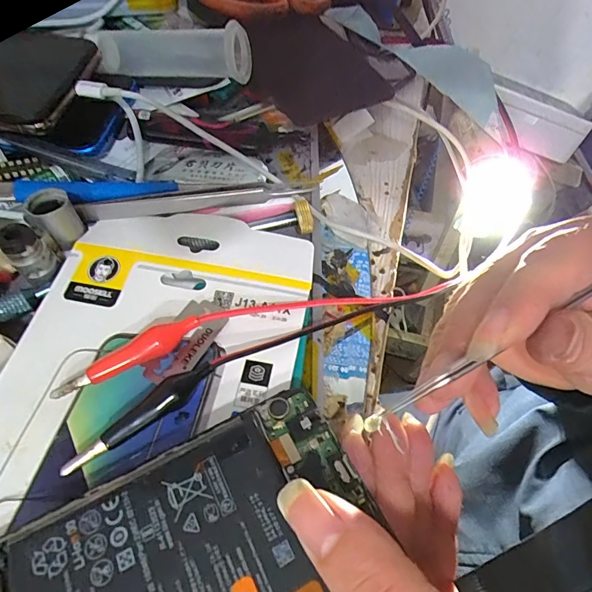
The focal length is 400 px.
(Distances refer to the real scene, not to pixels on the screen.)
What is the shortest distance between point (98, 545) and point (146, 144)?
21.7 centimetres

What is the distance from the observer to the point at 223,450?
5.40 inches

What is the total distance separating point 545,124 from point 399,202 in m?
0.664

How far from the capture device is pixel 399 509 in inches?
5.64

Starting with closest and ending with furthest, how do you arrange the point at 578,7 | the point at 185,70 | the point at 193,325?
the point at 193,325, the point at 185,70, the point at 578,7

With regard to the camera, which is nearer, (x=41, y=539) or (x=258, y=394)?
(x=41, y=539)

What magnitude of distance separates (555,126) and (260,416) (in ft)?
2.751

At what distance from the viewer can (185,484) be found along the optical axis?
0.131 m

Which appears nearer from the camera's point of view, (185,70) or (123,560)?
(123,560)

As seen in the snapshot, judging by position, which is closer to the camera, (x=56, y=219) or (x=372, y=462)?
(x=372, y=462)

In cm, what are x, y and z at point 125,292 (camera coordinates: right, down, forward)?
(-8.0, -0.2, 18.9)

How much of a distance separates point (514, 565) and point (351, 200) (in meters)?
0.236

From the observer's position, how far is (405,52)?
0.350 m

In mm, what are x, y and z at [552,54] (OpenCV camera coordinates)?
(503, -473, 788)

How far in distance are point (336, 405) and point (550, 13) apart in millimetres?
931

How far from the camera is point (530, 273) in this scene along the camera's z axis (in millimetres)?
145

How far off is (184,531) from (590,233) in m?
0.178

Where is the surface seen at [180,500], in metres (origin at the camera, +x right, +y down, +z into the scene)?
(-0.037, 0.065, 0.129)

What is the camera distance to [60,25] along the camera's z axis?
0.307 m

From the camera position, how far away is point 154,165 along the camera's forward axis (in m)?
0.256

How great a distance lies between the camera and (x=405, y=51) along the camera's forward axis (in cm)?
35.0

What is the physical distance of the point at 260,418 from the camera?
0.150 meters

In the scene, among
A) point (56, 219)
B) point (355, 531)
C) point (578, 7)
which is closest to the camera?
point (355, 531)
